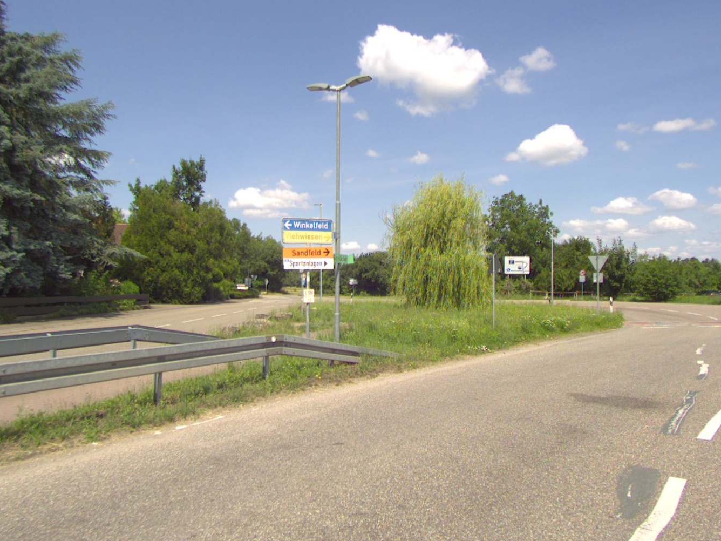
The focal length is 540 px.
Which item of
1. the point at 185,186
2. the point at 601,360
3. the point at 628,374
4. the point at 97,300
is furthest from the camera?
the point at 185,186

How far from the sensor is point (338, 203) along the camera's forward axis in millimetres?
12388

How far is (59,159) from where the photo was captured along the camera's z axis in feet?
101

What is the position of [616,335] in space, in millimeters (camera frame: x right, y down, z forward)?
(8609, 2108, 18791)

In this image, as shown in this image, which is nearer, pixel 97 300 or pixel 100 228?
pixel 97 300

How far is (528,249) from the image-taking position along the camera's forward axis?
80.0 meters

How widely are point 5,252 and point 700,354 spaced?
855 inches

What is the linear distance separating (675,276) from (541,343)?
4350cm

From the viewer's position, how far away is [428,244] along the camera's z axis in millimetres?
37847

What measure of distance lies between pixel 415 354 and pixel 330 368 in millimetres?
3097

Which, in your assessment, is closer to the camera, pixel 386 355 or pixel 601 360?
pixel 386 355

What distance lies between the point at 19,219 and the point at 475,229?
1120 inches

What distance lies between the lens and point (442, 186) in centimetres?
3636

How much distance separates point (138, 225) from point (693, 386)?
135 feet

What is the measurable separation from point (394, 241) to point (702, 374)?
2966cm

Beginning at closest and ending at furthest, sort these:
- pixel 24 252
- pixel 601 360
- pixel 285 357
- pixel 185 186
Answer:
pixel 285 357, pixel 601 360, pixel 24 252, pixel 185 186

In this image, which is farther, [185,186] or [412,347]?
[185,186]

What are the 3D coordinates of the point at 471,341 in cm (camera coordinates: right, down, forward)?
(284, 176, 1401)

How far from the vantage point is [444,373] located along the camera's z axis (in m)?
9.70

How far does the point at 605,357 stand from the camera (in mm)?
12314

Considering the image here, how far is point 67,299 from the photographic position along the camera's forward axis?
2355 centimetres

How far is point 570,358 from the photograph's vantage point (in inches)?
479

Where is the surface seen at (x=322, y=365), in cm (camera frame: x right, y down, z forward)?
(-64, 154, 898)
